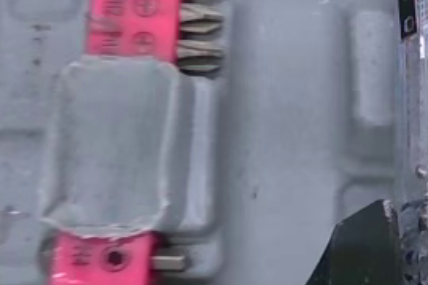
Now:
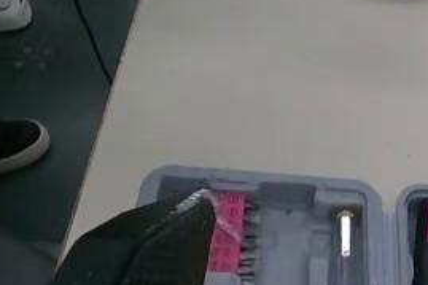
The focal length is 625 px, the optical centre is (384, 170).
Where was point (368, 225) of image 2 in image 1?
out of view
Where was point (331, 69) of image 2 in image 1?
out of view
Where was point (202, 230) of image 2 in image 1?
on the gripper
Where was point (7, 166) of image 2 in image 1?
out of view
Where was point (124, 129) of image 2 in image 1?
out of view
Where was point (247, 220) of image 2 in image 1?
out of view
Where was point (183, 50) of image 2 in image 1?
out of view
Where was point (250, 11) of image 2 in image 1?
out of view
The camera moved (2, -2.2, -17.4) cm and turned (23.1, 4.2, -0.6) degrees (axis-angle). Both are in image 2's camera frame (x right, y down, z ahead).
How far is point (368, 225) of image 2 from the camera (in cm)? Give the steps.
In image 1: out of view, so can't triangulate
Depth by eye ≈ 30.4 cm
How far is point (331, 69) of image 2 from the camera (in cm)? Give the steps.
In image 1: out of view, so can't triangulate
Depth by eye ≈ 40.3 cm
